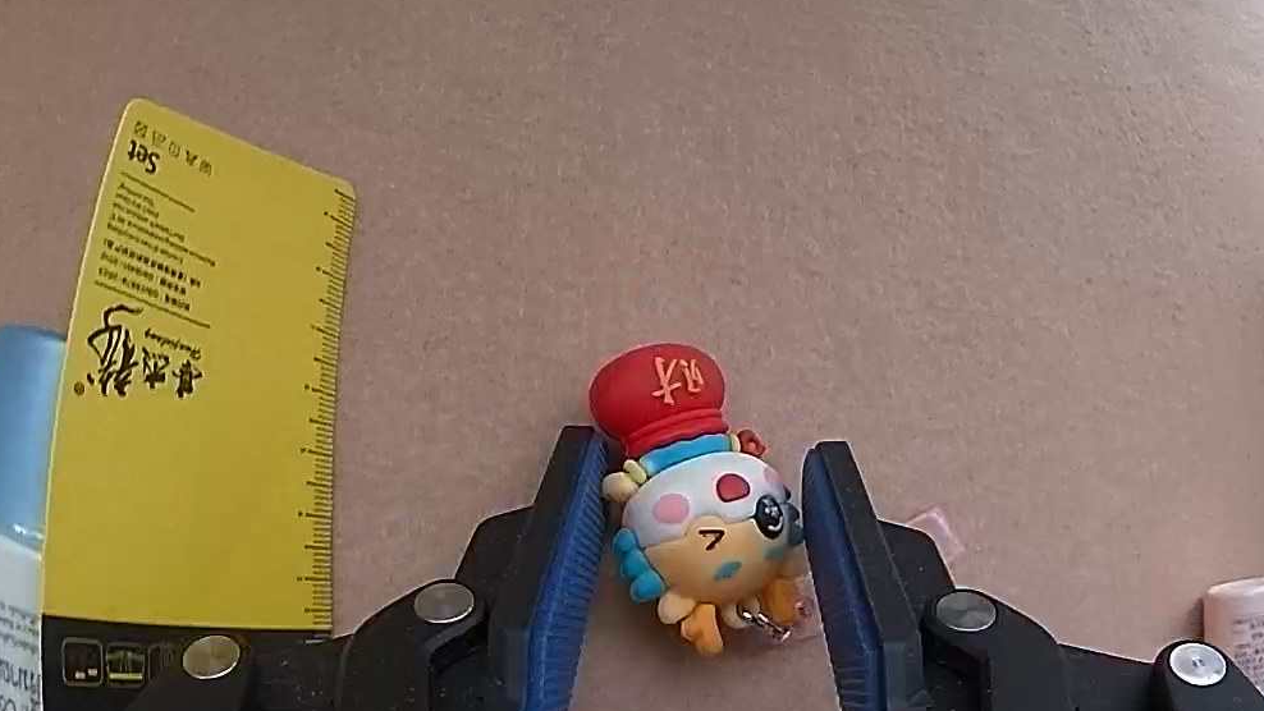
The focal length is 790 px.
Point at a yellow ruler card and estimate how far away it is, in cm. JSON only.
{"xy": [200, 390], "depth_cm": 8.8}
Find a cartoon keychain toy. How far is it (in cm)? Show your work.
Location: (711, 523)
Edges: (621, 511), (783, 480)
Apparent span = sqrt((783 - 621)^2 + (511 - 480)^2) = 165 px
Physical span: about 2.4 cm
Distance = focal length * physical span / apparent span = 790 * 2.4 / 165 = 11.5 cm
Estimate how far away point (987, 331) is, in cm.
16.0
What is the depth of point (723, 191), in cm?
15.3
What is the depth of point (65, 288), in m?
0.10
